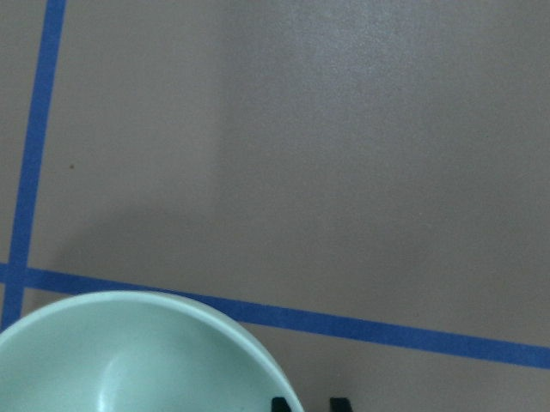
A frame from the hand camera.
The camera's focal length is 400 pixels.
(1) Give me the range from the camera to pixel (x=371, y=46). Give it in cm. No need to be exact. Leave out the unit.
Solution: 18
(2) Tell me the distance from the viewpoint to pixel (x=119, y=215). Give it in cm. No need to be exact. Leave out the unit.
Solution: 19
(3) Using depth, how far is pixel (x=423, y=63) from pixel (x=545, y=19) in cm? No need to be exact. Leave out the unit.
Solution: 6
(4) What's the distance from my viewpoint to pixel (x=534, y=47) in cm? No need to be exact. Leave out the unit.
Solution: 18
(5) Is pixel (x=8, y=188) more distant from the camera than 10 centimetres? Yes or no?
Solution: Yes.
